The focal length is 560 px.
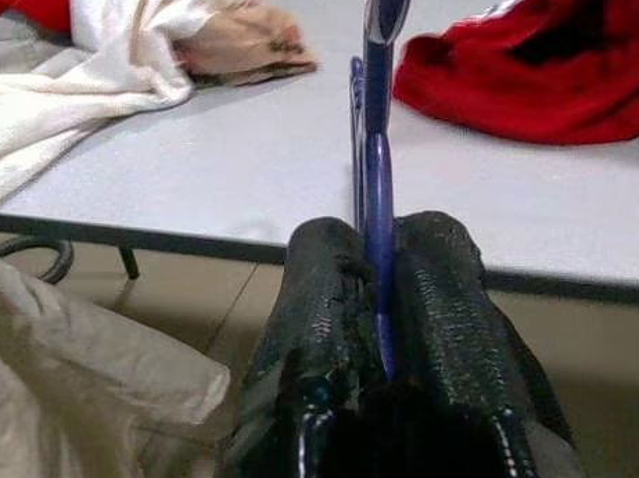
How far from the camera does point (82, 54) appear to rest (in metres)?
0.456

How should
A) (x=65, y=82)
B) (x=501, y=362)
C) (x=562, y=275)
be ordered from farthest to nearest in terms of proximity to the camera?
1. (x=65, y=82)
2. (x=562, y=275)
3. (x=501, y=362)

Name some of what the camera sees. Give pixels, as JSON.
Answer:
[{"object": "blue wire hanger", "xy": [374, 136]}]

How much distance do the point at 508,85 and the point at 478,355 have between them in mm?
338

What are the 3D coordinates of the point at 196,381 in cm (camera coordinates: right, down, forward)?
(-10.7, 12.4, 50.4)

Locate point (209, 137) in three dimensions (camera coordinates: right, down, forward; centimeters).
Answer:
(-7.9, -7.3, 40.5)

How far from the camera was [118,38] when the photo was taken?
0.434 metres

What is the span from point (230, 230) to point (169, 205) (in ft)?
0.170

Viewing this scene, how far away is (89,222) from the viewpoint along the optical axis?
0.331m

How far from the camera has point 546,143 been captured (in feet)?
1.108

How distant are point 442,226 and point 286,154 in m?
0.289

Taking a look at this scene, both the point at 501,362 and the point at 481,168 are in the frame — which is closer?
the point at 501,362

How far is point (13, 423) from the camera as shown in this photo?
0.398 metres

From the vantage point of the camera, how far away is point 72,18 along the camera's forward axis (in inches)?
17.88

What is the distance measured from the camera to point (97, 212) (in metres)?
0.338

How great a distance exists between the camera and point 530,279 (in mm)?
254

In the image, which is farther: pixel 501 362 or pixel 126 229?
pixel 126 229

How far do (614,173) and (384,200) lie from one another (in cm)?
26.3
